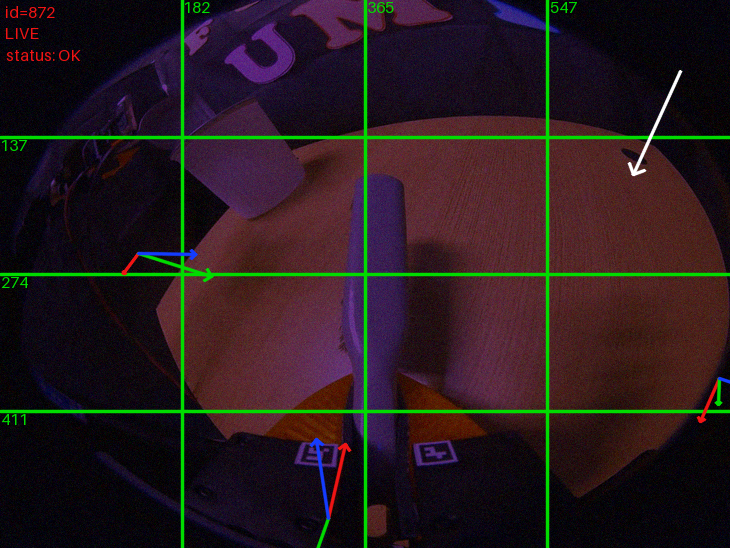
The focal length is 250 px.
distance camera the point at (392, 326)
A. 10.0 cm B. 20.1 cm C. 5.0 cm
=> A
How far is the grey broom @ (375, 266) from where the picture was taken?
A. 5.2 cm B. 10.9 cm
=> B
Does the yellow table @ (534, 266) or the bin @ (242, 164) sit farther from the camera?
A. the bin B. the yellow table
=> A
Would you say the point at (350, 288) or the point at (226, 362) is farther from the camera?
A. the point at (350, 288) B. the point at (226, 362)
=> B
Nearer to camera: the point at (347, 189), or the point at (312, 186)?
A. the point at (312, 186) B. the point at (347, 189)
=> B
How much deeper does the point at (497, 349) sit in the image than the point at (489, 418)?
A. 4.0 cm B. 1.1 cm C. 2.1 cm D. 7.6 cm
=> C
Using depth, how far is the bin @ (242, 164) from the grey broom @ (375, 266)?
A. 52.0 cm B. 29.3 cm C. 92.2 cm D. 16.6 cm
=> B
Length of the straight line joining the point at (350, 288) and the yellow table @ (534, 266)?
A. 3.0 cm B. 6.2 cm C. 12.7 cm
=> C
